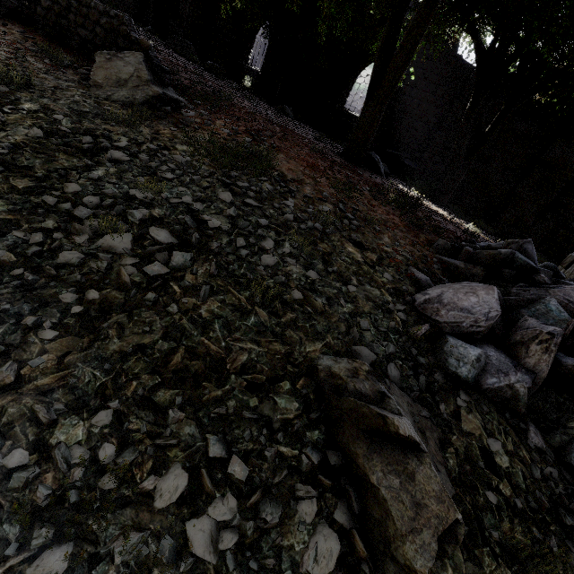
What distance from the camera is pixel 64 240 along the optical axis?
2434 mm

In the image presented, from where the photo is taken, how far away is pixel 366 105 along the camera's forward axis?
22.1 ft

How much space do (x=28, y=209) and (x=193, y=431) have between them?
245cm

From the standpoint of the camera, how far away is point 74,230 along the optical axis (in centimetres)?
253

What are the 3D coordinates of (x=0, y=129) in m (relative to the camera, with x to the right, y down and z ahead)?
(-3.19, -1.75, 3.19)

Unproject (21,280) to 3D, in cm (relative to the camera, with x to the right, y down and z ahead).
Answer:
(-191, -5, 207)

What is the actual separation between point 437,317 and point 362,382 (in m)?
1.71

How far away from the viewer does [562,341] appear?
329cm

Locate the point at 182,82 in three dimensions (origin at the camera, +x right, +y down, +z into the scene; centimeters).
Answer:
(-234, -458, 641)

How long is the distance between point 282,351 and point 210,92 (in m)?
6.67

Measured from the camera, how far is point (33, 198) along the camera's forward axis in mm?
2645

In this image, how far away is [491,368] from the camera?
291cm

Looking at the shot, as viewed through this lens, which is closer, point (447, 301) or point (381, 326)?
point (381, 326)

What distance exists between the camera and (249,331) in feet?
8.00

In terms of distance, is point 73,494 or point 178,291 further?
point 178,291

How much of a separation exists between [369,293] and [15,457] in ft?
10.3

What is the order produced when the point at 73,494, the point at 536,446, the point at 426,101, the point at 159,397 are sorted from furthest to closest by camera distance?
1. the point at 426,101
2. the point at 536,446
3. the point at 159,397
4. the point at 73,494

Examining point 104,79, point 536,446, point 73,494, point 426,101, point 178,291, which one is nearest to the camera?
point 73,494

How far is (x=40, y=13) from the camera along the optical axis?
5.73 m

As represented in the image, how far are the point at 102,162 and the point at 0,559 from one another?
11.6ft

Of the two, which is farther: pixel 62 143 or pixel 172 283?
pixel 62 143

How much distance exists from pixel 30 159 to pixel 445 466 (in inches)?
189

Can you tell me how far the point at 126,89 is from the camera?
4785 millimetres
